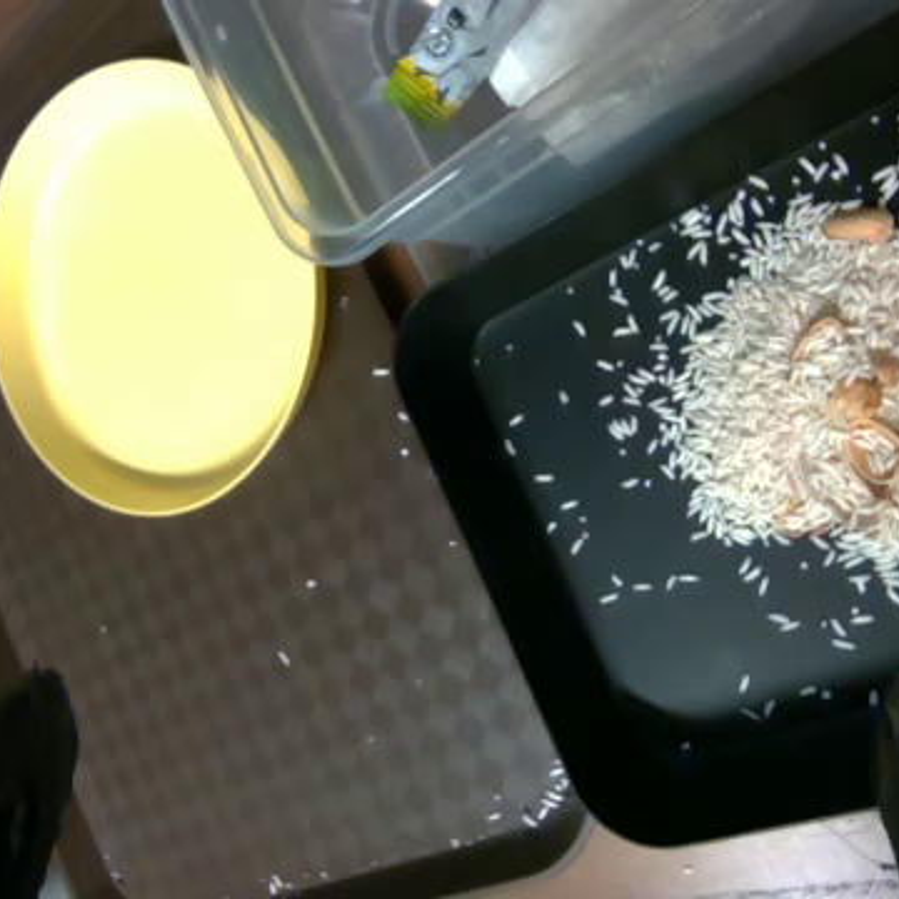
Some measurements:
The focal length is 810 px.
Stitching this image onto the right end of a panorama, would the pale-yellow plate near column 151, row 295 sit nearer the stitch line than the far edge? yes
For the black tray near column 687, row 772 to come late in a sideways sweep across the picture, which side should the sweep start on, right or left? left
